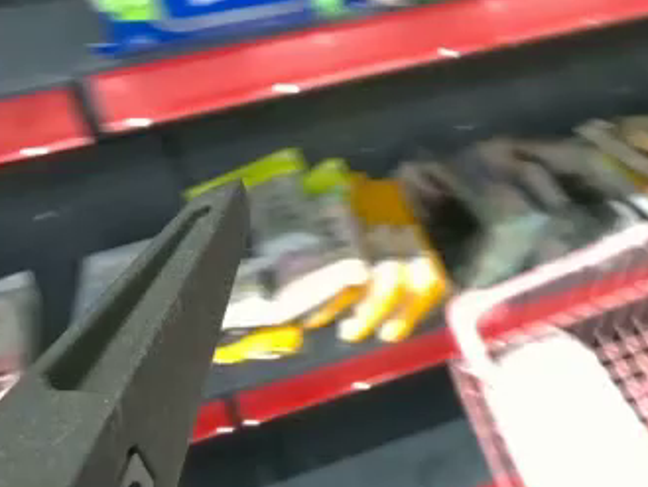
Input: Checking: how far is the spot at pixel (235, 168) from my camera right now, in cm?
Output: approx. 85.0 cm
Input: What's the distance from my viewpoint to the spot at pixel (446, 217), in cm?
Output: approx. 80.8 cm
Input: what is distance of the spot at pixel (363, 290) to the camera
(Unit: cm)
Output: approx. 75.9 cm
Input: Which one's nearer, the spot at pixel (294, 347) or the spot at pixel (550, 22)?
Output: the spot at pixel (550, 22)
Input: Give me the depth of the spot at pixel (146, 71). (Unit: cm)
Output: approx. 47.0 cm
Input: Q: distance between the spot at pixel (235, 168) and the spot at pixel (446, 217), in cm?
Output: approx. 27.4 cm
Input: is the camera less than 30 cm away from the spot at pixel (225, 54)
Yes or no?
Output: no
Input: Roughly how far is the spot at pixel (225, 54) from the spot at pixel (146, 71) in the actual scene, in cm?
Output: approx. 5.4 cm
